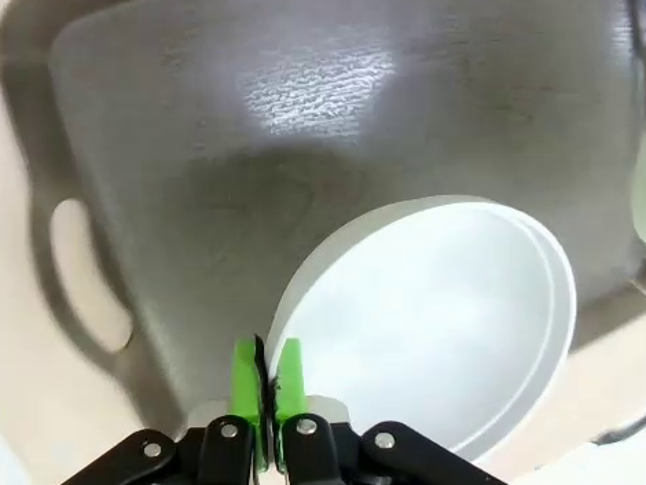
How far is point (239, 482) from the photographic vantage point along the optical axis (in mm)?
88

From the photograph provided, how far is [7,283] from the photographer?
0.242m

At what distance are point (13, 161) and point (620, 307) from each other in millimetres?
407

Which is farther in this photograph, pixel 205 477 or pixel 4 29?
pixel 4 29

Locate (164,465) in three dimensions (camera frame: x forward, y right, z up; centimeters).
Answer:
(9.4, -3.3, -4.7)

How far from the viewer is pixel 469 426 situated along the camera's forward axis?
0.619 feet

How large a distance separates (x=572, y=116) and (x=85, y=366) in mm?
333

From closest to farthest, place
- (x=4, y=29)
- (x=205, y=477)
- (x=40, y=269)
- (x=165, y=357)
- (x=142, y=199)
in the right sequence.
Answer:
(x=205, y=477) < (x=4, y=29) < (x=40, y=269) < (x=142, y=199) < (x=165, y=357)

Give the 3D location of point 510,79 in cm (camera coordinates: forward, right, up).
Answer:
(26.0, 10.7, 9.2)

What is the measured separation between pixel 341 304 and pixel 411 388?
0.159 ft

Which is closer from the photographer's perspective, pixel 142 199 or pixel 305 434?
pixel 305 434

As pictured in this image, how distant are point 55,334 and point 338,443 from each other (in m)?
0.220

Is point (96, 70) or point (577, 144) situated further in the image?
point (577, 144)

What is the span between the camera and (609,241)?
0.318 metres

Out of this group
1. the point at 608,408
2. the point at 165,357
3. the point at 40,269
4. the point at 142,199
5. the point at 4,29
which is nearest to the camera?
the point at 4,29

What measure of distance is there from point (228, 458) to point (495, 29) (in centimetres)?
25.0

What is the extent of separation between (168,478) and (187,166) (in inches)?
6.86

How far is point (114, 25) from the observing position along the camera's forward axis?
0.685 feet

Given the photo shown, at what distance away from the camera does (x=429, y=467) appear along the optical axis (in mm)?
94

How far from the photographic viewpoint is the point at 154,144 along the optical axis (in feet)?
0.764

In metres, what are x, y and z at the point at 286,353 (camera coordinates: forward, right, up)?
(0.135, -0.010, -0.031)

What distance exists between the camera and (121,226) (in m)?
0.243

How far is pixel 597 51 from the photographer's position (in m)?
0.265
